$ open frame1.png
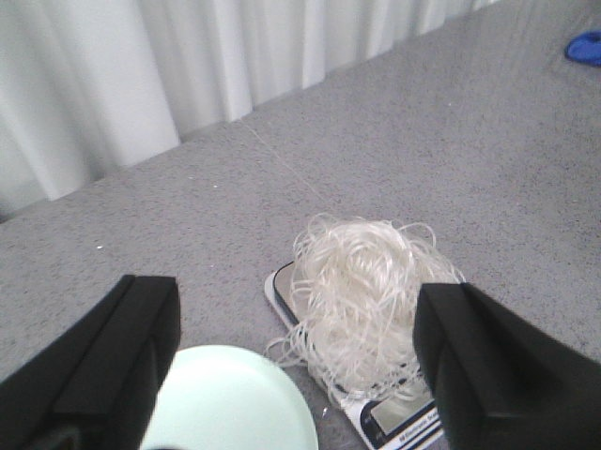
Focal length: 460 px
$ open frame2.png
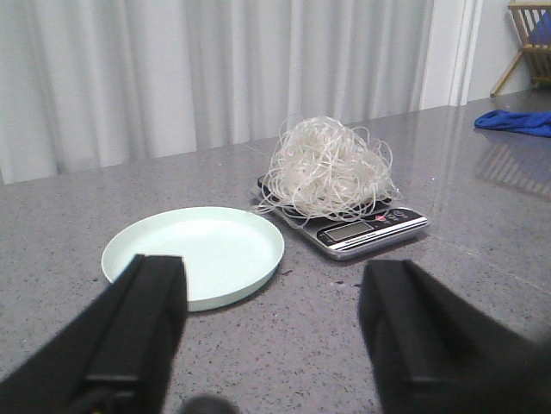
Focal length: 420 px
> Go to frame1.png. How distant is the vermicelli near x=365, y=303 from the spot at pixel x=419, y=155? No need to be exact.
313 mm
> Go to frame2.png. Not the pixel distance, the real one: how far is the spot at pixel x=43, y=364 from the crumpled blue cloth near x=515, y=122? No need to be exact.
1070 mm
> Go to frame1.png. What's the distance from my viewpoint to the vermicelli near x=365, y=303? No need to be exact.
382 mm
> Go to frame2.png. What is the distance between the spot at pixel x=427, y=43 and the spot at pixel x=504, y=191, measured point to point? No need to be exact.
624 mm
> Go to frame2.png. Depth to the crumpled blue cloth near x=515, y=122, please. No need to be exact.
957 mm
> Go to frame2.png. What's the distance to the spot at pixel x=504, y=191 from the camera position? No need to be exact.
629 mm
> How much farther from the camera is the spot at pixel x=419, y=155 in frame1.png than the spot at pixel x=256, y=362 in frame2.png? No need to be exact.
313 mm
